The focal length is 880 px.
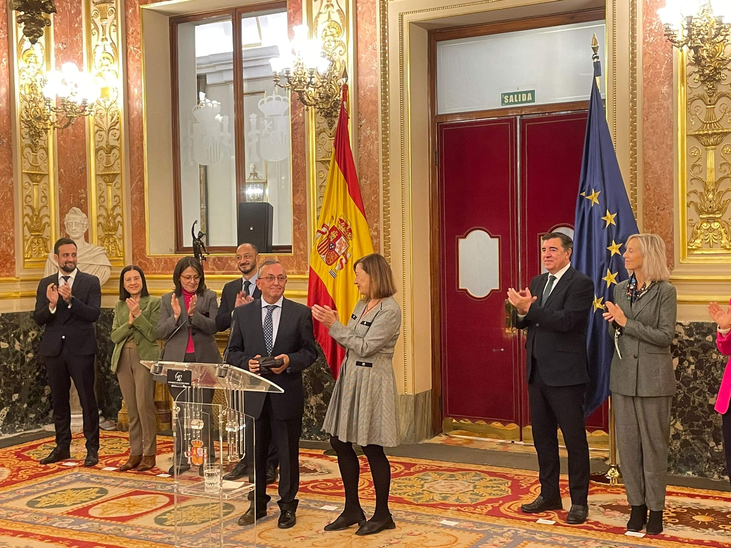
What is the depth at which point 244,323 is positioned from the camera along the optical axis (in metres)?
5.35

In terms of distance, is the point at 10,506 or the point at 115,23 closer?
the point at 10,506

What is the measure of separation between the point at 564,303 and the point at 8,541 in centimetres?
349

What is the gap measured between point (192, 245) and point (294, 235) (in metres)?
1.22

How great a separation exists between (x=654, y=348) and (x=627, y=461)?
654 mm

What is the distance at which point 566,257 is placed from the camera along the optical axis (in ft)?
17.6

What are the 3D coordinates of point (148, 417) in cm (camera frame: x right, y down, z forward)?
(-161, 107, 652)

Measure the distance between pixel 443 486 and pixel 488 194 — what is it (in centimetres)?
255

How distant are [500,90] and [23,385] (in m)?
5.01

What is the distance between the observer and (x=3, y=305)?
7918 millimetres

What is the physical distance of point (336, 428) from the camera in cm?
509

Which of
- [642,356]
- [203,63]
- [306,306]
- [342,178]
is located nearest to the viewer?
[642,356]

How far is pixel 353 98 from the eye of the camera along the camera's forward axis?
7262 millimetres

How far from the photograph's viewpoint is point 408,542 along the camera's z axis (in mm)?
4828

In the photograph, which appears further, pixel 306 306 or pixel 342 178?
pixel 342 178

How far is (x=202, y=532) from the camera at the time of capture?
165 inches

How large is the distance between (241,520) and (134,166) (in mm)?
4819

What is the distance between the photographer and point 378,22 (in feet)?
23.6

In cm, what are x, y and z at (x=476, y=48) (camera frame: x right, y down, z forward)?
(93, -189, 737)

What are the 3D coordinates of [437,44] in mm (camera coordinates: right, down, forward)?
(618, -1956, 7500)

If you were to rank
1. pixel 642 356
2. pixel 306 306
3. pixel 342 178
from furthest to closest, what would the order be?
1. pixel 342 178
2. pixel 306 306
3. pixel 642 356

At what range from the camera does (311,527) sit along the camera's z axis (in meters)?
5.13
